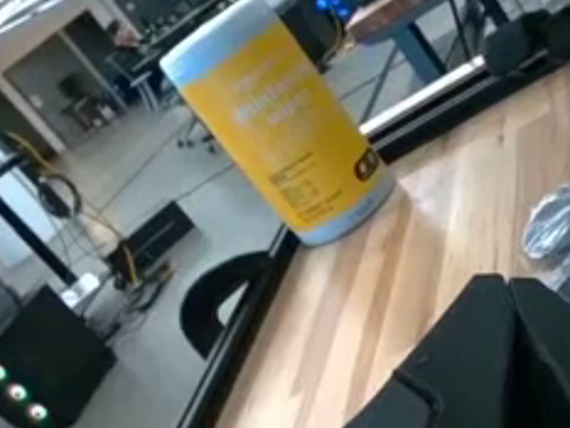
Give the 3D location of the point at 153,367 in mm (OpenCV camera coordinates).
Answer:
(-554, 672, 3689)

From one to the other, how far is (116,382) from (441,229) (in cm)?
344.4

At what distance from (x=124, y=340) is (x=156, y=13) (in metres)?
2.336

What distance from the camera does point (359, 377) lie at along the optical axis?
507mm

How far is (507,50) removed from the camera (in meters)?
0.478

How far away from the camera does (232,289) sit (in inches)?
28.95

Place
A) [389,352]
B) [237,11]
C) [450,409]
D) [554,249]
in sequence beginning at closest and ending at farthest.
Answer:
[450,409] < [554,249] < [389,352] < [237,11]

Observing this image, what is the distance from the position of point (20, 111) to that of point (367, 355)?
5275 millimetres

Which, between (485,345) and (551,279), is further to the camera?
(551,279)

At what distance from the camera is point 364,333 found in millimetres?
552

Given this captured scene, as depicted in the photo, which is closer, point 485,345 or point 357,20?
point 485,345

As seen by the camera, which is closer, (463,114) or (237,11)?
(237,11)

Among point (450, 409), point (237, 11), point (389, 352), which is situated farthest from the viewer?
point (237, 11)

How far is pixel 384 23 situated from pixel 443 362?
180.2cm

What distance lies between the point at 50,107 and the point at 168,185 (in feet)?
3.061

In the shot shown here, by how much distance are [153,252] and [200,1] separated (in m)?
1.806

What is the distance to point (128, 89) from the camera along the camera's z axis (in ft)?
18.447

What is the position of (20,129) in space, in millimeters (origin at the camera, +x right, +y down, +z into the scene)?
(-1638, -545, 5450)

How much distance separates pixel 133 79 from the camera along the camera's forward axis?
5.582 m

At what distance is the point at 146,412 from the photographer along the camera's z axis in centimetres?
335.0

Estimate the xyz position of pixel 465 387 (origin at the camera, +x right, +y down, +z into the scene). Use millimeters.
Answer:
(16, 16, 72)

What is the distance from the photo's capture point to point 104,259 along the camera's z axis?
4.837 metres

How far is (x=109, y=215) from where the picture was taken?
5.179m
